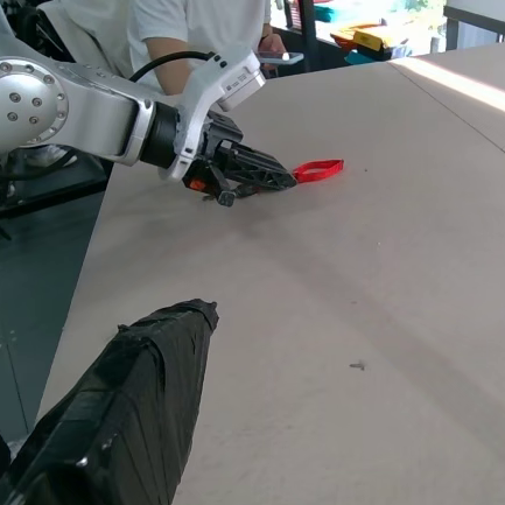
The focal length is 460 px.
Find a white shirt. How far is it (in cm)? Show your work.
Location: (210, 23)
Endpoints: (128, 35), (260, 35)
Size in pixels = 260 - 128 = 132 px
True size ≈ 29.8 cm
Distance from the camera = focal length · true size / size in pixels = 460 · 29.8 / 132 = 103.8 cm
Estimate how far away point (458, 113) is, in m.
0.535
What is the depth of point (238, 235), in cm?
36.7
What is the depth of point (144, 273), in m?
0.342
